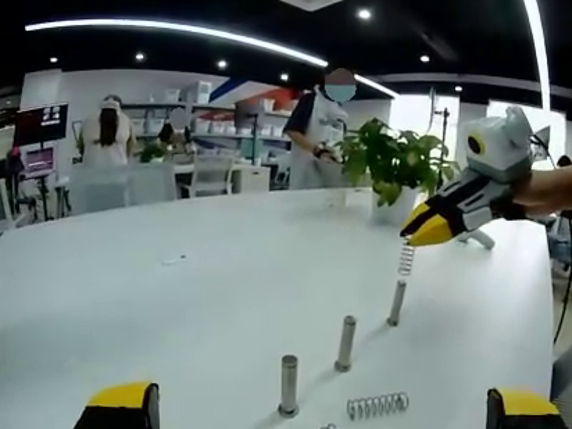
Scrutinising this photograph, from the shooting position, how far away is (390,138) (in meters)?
0.86

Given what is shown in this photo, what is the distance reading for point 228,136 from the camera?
5128mm

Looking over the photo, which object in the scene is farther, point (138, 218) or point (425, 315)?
point (138, 218)

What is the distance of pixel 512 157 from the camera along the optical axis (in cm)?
23.3

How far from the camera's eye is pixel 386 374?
0.784 ft

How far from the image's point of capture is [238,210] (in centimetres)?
97.4

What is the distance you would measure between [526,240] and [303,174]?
1.25 metres

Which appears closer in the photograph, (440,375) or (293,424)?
(293,424)

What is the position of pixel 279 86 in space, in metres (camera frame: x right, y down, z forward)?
(-0.194, -2.554, 5.495)

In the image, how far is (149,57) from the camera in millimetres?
4267

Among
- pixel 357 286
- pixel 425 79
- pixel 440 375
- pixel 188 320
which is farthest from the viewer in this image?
pixel 425 79

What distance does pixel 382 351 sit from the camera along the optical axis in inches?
10.80

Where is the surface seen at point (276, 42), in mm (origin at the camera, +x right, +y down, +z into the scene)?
(-259, -2949, 4416)

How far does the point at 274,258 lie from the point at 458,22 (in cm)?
410.1

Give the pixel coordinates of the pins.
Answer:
(290, 386)

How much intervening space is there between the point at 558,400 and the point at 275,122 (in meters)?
5.43

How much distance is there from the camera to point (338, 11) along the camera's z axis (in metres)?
3.34

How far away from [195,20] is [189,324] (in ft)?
15.31
